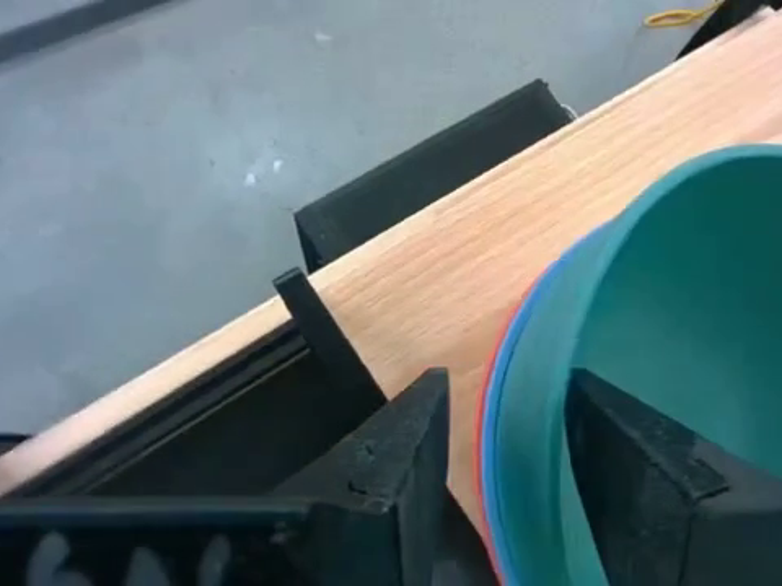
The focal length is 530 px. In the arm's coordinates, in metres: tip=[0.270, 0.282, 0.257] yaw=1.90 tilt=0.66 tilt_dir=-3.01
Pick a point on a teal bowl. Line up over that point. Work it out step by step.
Teal bowl: pixel (766, 310)
Going straight down, the gripper lands at: (446, 424)
Offset right in the image ≈ 0.097 m
Offset up in the image ≈ 0.033 m
Image right, in the arm's axes = (cos(yaw), sin(yaw)) = (cos(1.90), sin(1.90)) = (-0.323, 0.946)
Image up, in the arm's axes = (-sin(yaw), cos(yaw)) = (-0.946, -0.323)
Move = offset right × image right + offset up × image up = 0.097 × (-0.323, 0.946) + 0.033 × (-0.946, -0.323) = (-0.063, 0.081) m
Target = tip + move = (0.270, 0.282) + (-0.063, 0.081) = (0.207, 0.363) m
Length of the move = √((-0.063)² + 0.081²) = 0.103 m
Lined up before moving (within 0.02 m)? 0.103 ≥ 0.02, so no
